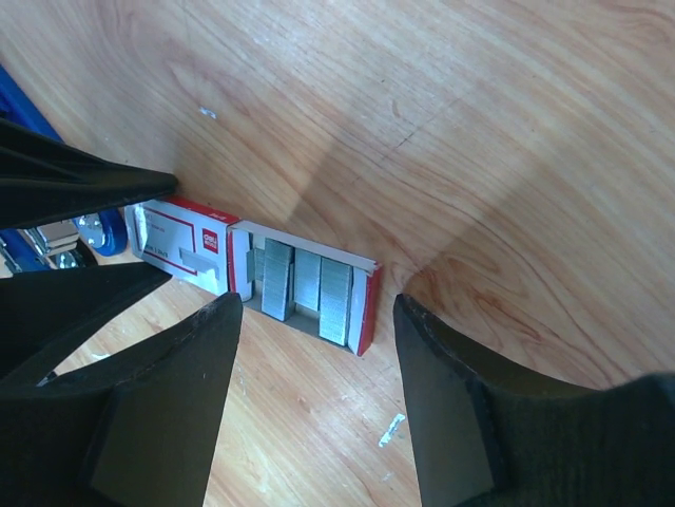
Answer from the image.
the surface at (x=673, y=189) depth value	98 mm
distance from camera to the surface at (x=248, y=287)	183 mm
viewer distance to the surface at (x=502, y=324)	134 mm
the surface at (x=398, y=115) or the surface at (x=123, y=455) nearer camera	The surface at (x=123, y=455)
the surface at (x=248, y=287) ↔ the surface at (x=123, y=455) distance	117 mm
